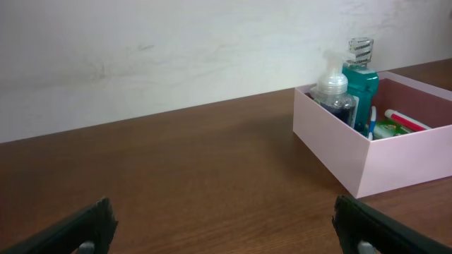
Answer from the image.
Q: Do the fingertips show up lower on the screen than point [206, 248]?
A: No.
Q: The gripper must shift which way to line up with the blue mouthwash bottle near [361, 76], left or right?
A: Hmm, right.
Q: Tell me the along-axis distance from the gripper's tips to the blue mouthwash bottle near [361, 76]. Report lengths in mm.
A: About 266 mm along the axis.
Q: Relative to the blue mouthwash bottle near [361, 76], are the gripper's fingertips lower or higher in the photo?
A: The gripper's fingertips are lower in the photo.
